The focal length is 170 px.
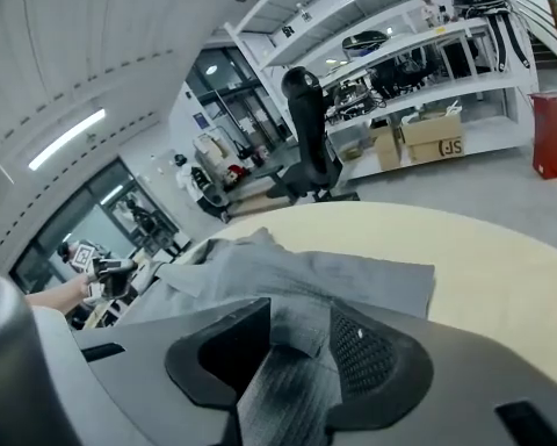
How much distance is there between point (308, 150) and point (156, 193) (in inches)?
126.68

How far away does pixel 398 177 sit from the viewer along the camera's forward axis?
131.5 cm

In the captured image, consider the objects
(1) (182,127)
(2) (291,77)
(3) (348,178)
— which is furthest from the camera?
(1) (182,127)

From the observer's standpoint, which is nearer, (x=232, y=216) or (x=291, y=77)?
(x=291, y=77)

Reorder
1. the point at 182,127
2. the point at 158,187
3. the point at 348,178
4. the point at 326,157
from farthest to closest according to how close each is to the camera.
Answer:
1. the point at 182,127
2. the point at 158,187
3. the point at 348,178
4. the point at 326,157

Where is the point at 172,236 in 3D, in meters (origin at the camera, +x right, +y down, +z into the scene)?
(-2.324, 0.301, 3.602)

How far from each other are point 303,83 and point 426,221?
1063 mm

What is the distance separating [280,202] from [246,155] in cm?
302.5

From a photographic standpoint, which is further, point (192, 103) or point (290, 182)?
point (192, 103)

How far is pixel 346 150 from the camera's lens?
169.1 centimetres

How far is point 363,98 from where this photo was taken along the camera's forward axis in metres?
1.053

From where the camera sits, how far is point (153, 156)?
332.6cm

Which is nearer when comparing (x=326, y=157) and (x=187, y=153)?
(x=326, y=157)

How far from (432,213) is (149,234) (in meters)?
4.286

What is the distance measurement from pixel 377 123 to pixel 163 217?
13.478ft

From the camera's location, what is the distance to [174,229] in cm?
365.3

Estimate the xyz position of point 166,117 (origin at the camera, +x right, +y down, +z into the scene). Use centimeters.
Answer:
(-266.3, -239.0, 341.0)

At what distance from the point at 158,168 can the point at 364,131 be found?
3.583 metres

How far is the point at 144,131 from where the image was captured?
10.437ft

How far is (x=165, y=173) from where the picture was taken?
3.128m

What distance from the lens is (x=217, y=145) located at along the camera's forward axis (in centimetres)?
401.0

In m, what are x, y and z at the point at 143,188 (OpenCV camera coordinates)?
(-2.957, -0.711, 3.355)

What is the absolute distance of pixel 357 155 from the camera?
5.446 feet
